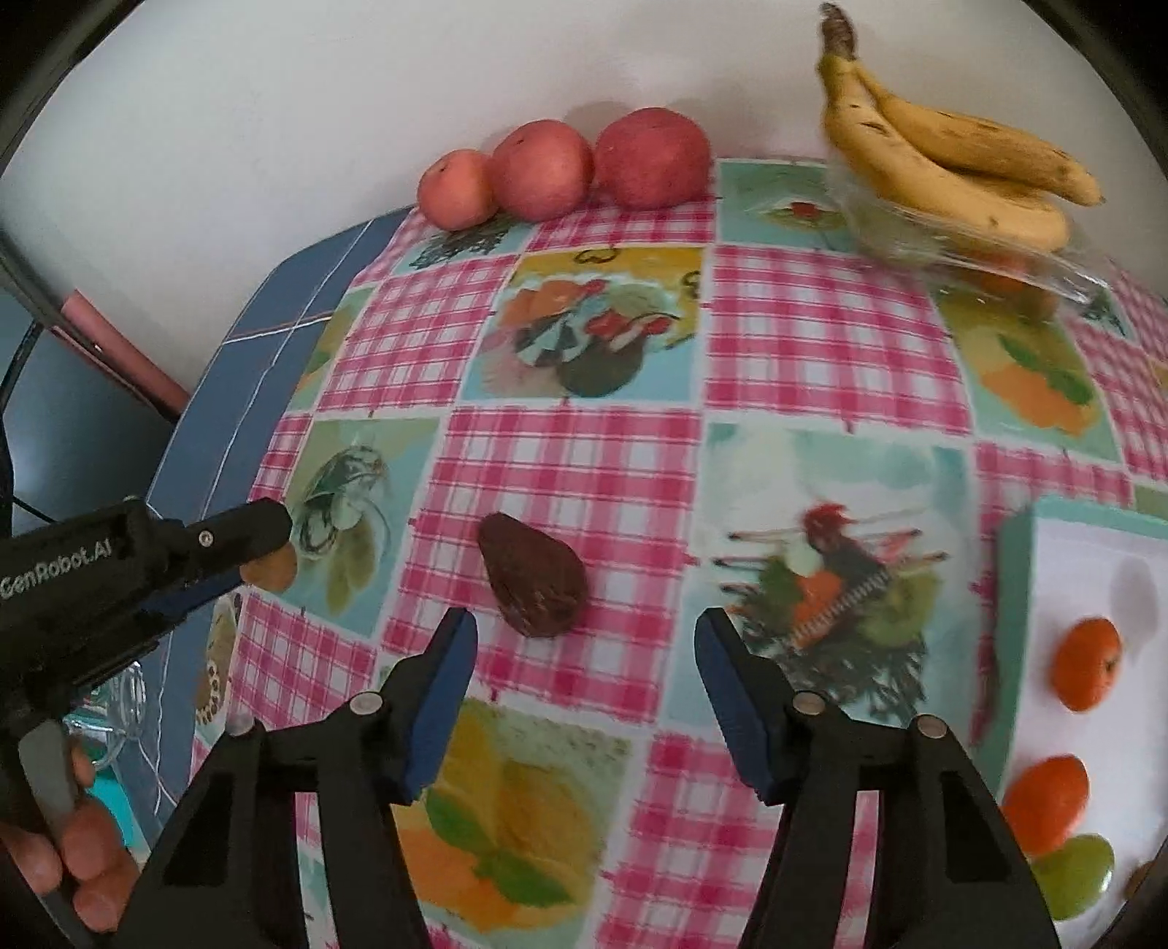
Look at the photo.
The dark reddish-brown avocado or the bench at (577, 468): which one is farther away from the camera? The bench
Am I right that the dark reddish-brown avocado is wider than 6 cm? No
